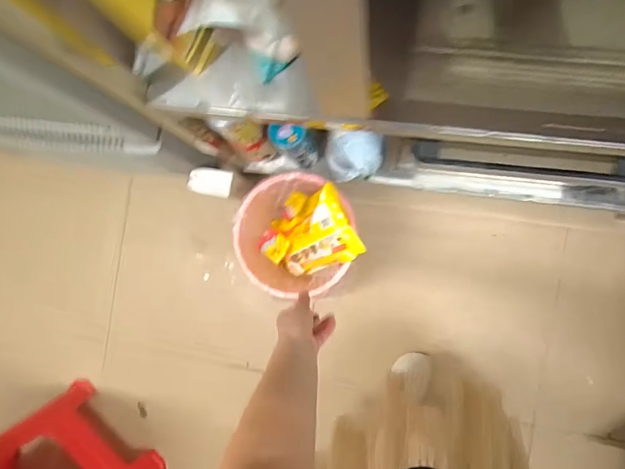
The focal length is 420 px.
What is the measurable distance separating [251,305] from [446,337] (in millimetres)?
605

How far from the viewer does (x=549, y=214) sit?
3.817 ft

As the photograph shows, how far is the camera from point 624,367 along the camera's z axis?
106.1 centimetres

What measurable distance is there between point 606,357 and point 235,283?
1.01 metres

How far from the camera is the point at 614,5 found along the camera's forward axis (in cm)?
82.6

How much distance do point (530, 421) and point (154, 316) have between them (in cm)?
109.8

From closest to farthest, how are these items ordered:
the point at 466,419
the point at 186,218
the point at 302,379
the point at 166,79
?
the point at 302,379
the point at 166,79
the point at 466,419
the point at 186,218

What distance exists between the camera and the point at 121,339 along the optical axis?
4.204ft

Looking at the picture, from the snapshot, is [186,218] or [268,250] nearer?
[268,250]

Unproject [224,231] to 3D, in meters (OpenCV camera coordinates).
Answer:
(-0.252, -0.008, 1.198)

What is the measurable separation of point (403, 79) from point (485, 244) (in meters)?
0.65

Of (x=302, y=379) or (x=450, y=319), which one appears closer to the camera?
(x=302, y=379)

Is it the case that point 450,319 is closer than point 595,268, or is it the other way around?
point 595,268

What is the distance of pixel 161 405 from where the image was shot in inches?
50.70

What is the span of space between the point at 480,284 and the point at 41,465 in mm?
1463

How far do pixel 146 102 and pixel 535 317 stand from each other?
109.6 cm

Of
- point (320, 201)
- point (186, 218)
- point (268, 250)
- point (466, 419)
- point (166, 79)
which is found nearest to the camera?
point (166, 79)

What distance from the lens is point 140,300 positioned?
1296 millimetres

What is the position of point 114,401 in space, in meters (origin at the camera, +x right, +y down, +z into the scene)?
(-0.600, 0.505, 1.268)

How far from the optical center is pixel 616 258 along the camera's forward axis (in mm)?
1089

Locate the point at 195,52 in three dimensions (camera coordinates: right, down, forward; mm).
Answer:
(-157, -246, 564)

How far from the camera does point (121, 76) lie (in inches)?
22.06

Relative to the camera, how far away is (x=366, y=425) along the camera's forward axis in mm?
973
